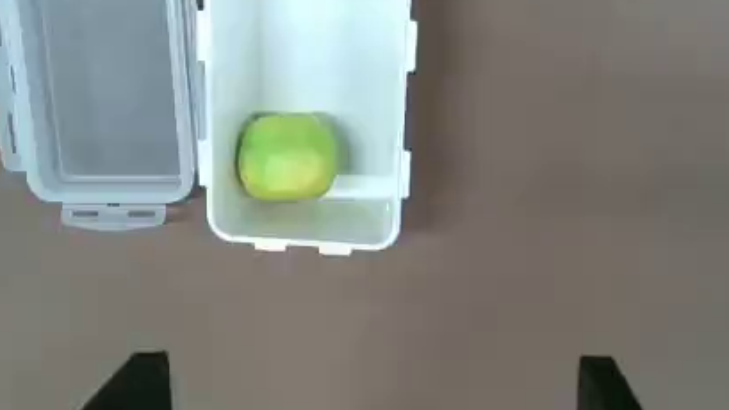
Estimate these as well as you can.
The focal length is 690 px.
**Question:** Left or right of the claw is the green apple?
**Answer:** Left

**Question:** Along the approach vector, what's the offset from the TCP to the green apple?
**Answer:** 0.385 metres

